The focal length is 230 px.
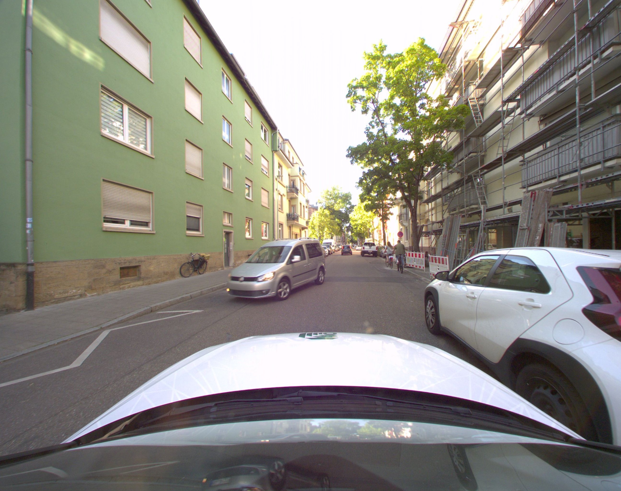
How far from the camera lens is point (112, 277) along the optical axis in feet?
24.9

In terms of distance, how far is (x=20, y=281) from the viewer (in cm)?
552

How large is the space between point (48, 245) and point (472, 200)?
665 inches

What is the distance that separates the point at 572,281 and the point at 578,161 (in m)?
7.99

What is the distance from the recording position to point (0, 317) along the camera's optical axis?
509 centimetres

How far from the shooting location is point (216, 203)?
13.6 metres

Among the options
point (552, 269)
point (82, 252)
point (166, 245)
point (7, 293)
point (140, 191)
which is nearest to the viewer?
point (552, 269)

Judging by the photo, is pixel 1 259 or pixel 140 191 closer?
pixel 1 259

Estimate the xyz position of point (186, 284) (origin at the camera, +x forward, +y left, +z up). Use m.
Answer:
(9.22, 5.07, -1.60)

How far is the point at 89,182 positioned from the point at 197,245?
5.28 meters

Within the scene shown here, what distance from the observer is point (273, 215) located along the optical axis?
23416 mm

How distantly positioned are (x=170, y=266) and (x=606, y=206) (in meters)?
14.6

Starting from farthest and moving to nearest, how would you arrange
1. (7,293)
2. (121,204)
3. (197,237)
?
(197,237) > (121,204) > (7,293)

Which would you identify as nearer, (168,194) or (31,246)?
(31,246)

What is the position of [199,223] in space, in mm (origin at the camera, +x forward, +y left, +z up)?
(12282, 6101, 1094)

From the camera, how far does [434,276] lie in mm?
3499

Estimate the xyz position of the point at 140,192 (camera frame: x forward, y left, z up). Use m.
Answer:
(8.82, 6.62, 1.93)

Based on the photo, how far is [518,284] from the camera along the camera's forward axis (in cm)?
214

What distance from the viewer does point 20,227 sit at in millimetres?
5546

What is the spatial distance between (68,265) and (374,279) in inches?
405

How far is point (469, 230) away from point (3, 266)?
17.1 metres

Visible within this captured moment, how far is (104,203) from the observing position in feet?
24.7

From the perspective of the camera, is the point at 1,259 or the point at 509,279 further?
the point at 1,259
